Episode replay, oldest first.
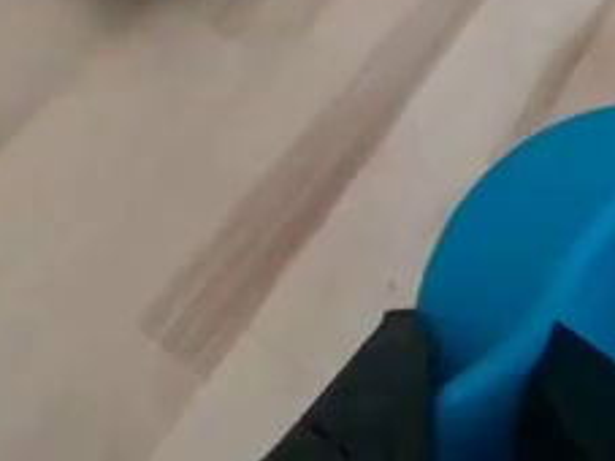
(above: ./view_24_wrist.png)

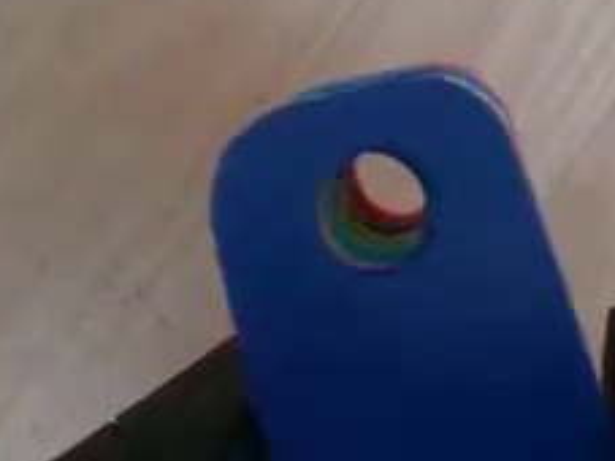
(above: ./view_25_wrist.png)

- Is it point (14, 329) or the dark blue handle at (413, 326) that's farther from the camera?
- Point (14, 329)
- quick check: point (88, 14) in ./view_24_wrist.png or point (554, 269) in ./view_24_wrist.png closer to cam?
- Point (554, 269) in ./view_24_wrist.png
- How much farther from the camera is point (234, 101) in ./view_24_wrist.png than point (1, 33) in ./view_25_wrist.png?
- 17.7 centimeters
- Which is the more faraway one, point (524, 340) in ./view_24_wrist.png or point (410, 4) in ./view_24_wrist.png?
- Point (410, 4) in ./view_24_wrist.png
